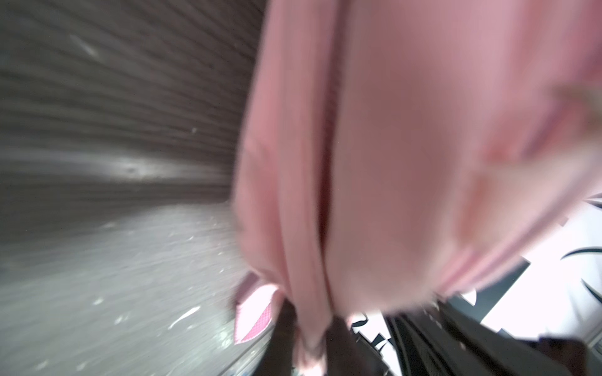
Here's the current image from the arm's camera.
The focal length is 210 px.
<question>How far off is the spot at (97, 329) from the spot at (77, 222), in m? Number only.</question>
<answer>0.052</answer>
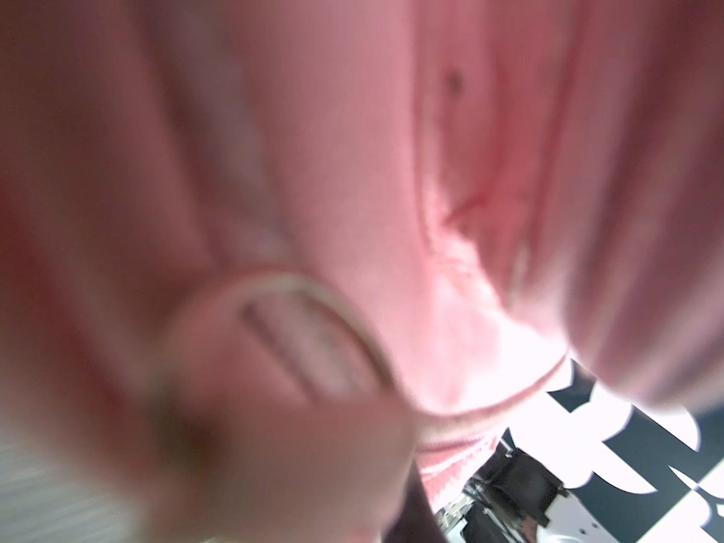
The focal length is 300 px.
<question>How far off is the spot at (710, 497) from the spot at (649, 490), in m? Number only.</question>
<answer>0.080</answer>
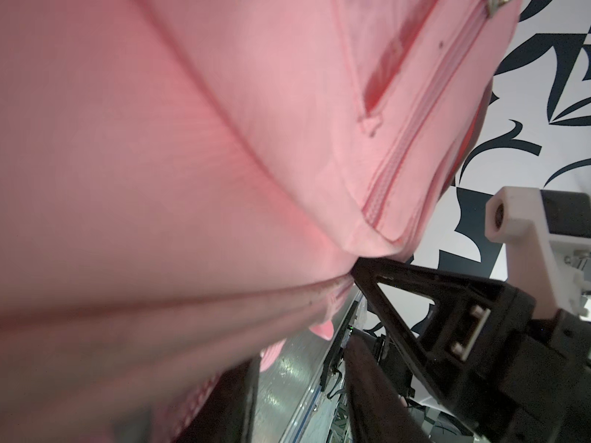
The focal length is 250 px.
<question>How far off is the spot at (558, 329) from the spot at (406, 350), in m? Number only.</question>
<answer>0.062</answer>
